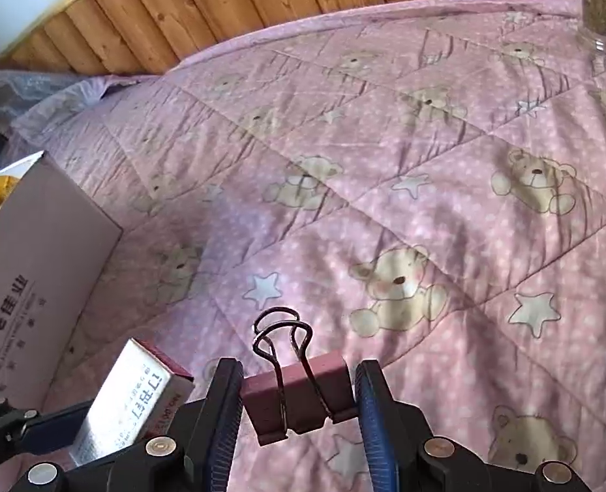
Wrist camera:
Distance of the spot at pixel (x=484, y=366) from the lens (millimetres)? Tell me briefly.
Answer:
177 mm or so.
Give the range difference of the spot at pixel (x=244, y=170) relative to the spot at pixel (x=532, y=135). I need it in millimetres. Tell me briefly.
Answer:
by 99 mm
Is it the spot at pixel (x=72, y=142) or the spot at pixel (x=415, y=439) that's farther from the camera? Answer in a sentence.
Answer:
It would be the spot at pixel (x=72, y=142).
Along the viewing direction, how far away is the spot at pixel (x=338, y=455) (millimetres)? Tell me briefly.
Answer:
Approximately 182 mm.
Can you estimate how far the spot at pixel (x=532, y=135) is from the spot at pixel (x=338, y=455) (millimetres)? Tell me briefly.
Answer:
Somewhere around 255 mm.
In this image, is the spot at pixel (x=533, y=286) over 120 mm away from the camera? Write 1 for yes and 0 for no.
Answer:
1
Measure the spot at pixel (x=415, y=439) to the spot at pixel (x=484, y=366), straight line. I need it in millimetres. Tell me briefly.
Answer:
~117 mm
